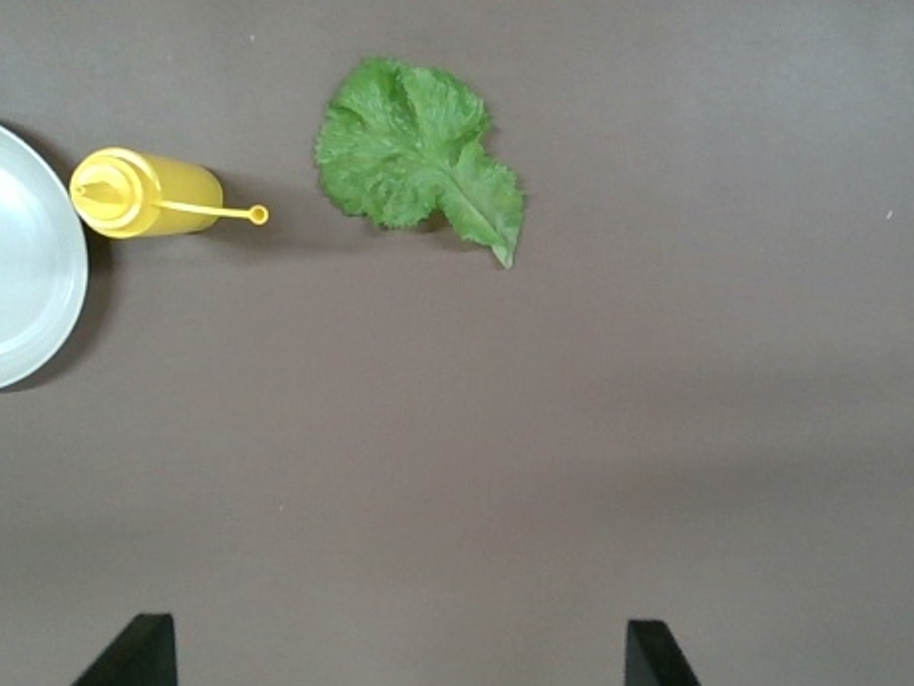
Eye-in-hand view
how much to move the arm left or right and up or down so it lines up with the yellow bottle at pixel (128, 193)
159 mm to the left; 117 mm up
How far into the scene is the yellow bottle at pixel (128, 193), counting from the camera?
about 401 mm
